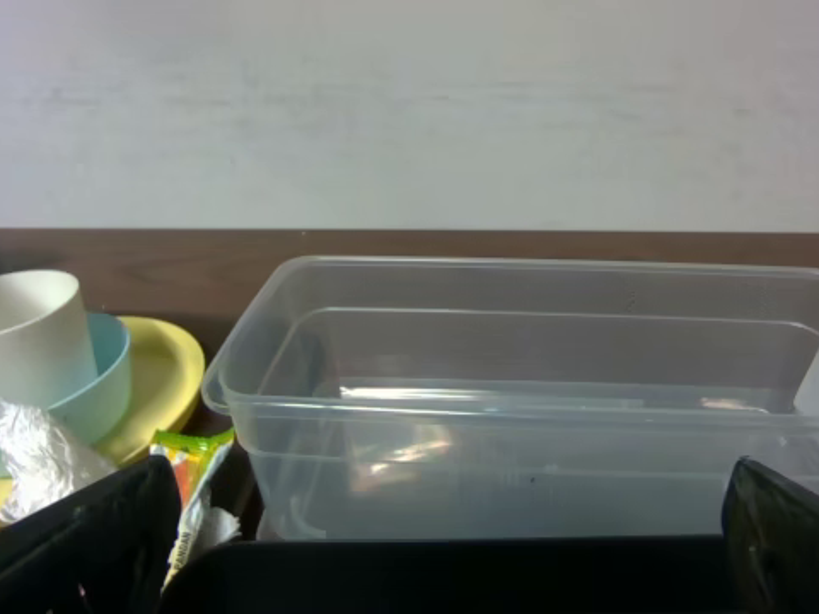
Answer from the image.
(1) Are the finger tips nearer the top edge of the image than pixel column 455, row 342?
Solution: Nope.
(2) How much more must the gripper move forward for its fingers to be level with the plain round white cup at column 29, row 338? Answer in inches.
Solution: Approx. 7.0 in.
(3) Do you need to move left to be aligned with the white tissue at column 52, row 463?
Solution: Yep.
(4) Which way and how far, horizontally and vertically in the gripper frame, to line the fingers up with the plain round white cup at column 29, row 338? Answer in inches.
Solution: Left 8.5 in and down 2.5 in.
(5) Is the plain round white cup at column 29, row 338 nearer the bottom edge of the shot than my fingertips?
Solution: Nope.
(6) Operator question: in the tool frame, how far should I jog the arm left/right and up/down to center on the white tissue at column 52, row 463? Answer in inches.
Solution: Left 7.0 in and down 3.8 in.
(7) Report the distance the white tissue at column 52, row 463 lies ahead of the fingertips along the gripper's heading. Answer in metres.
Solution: Approx. 0.122 m.
